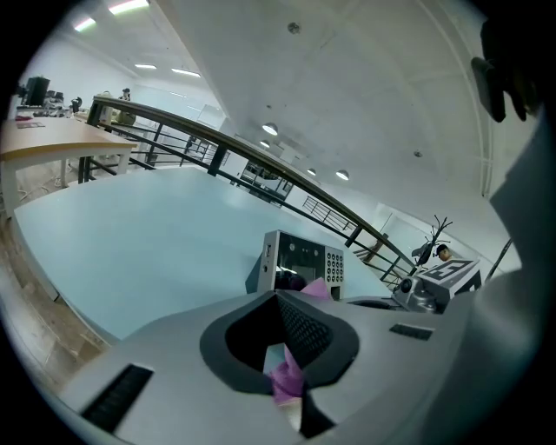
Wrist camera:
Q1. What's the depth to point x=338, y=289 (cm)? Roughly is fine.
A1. 19 centimeters or so.

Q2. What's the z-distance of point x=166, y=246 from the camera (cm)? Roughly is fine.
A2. 17 centimeters, roughly.

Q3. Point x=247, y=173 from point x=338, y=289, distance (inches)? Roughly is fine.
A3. That's roughly 286 inches.

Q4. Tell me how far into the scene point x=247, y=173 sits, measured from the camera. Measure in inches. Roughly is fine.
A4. 264 inches or so.

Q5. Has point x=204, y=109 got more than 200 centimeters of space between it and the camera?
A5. yes

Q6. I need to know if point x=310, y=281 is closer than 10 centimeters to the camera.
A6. no

